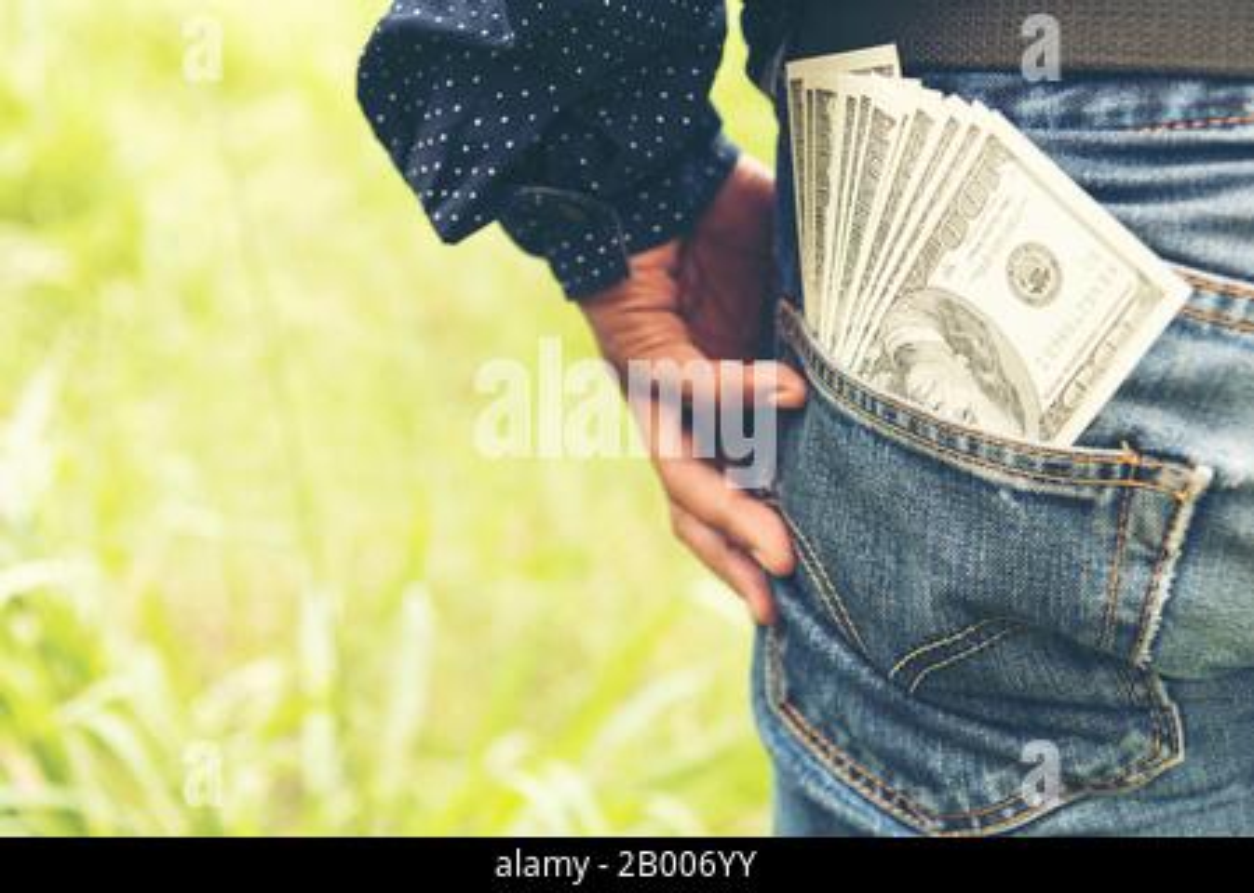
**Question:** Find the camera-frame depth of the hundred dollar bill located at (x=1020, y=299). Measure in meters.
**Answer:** 0.549 m

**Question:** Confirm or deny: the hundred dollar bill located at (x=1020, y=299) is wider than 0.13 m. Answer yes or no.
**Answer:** no

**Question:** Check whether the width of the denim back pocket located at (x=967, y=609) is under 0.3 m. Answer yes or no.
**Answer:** yes

